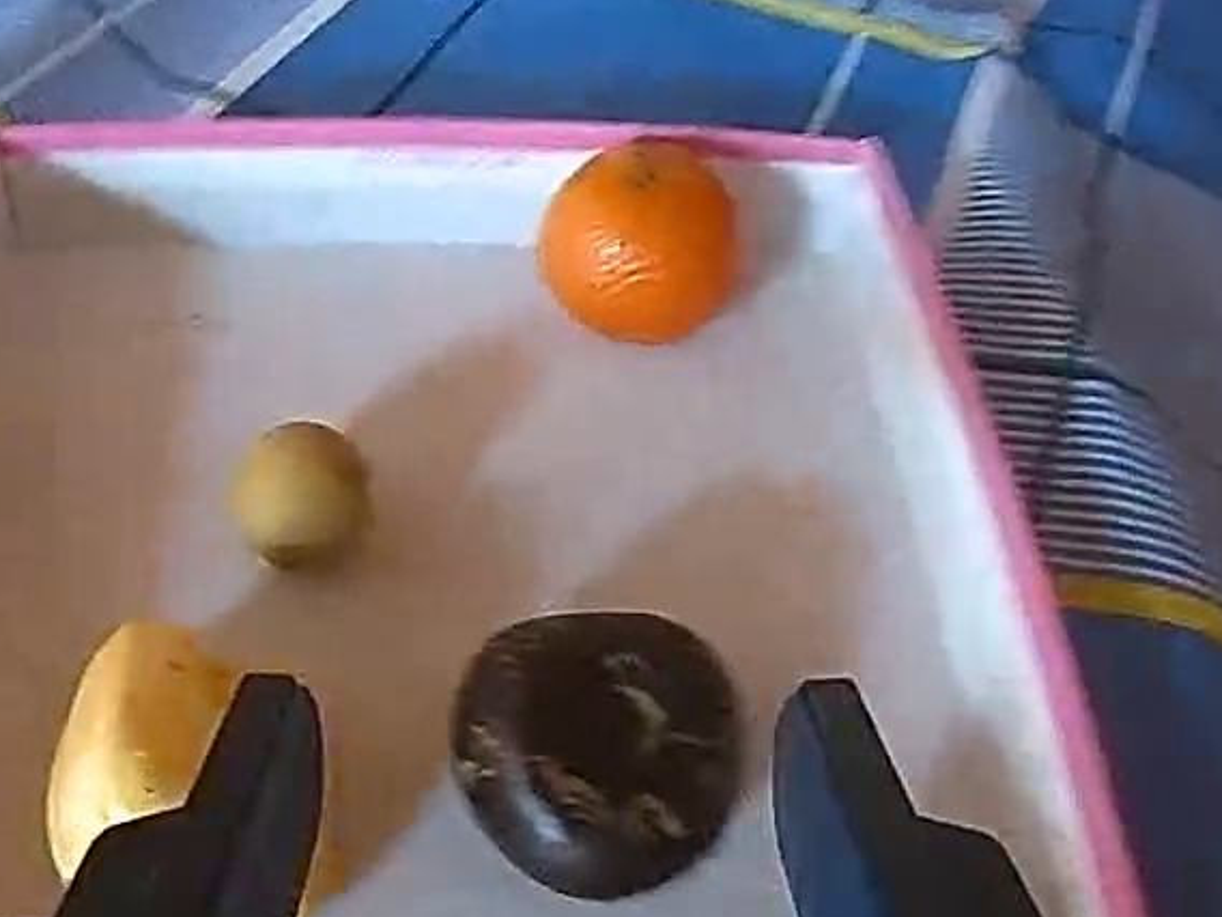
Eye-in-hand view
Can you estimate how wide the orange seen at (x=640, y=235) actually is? ~3.9 centimeters.
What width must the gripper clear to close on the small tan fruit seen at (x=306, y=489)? ~2.4 centimeters.
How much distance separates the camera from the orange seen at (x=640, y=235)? ~24.8 centimeters.
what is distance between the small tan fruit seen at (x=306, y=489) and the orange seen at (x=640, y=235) ~8.0 centimeters.
